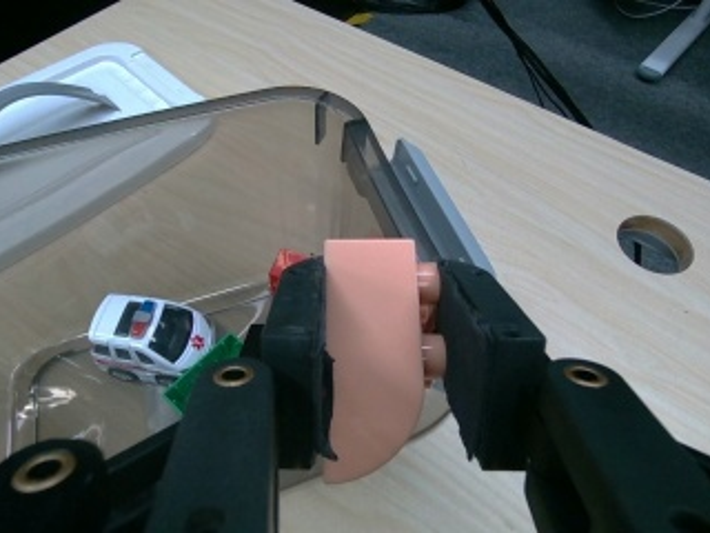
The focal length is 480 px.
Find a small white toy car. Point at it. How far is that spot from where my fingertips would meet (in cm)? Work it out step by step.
Where the fingertips would meet: at (379, 294), depth ~ 11.2 cm
Small white toy car: at (149, 336), depth ~ 25.0 cm
Forward = object depth - fingertip depth = 25.0 - 11.2 = 13.8 cm
Right of the fingertips ~ -10.8 cm
Down from the fingertips ~ 3.0 cm
Straight-line distance = sqrt(forward**2 + right**2 + down**2) = sqrt(13.8**2 + (-10.8)**2 + 3.0**2) = 17.8 cm
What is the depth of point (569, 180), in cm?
36.4
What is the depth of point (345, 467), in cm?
9.5
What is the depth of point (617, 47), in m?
1.521
